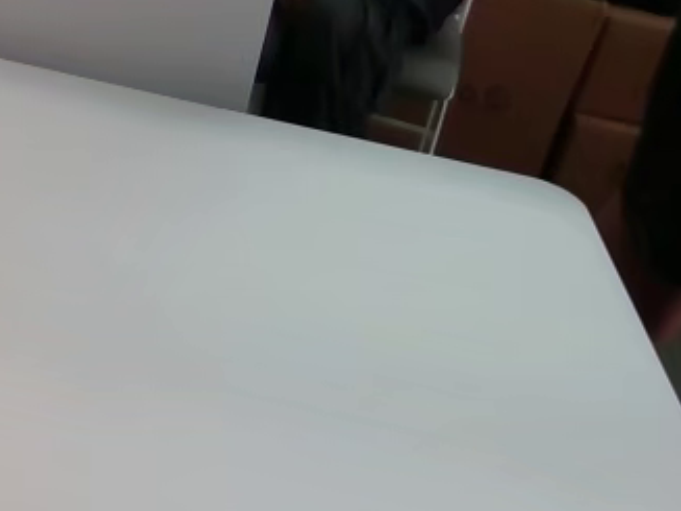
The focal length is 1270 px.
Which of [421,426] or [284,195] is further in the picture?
[284,195]

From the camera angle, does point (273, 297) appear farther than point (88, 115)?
No

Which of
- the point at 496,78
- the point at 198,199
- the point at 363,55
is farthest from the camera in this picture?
the point at 496,78

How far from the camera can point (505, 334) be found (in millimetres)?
575

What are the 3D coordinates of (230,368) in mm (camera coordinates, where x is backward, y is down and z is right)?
(-491, 44, -43)

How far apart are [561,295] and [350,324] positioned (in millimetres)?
127

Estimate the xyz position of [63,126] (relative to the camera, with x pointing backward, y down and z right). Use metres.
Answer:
(-0.639, -0.066, -0.141)

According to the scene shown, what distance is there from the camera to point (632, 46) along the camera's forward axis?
2523 millimetres

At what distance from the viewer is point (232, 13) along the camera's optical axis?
71.7 cm

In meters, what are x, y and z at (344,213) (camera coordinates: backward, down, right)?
(-0.637, -0.021, 0.002)

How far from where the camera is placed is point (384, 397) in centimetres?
50.4

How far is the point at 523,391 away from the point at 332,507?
0.131 metres

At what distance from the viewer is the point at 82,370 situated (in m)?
0.463

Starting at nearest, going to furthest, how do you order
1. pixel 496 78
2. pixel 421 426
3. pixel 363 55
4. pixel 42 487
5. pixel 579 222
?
pixel 42 487 < pixel 421 426 < pixel 579 222 < pixel 363 55 < pixel 496 78

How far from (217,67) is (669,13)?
80.83 inches

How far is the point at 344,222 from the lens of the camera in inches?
24.80

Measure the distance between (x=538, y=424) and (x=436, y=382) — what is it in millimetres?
43

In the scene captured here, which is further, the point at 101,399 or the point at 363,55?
the point at 363,55

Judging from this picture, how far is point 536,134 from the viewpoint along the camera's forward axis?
2568mm

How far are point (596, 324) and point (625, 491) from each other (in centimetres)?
12.7

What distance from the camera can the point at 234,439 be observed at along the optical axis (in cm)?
45.2

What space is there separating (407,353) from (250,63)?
26.2cm

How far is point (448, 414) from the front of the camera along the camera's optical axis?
506 mm
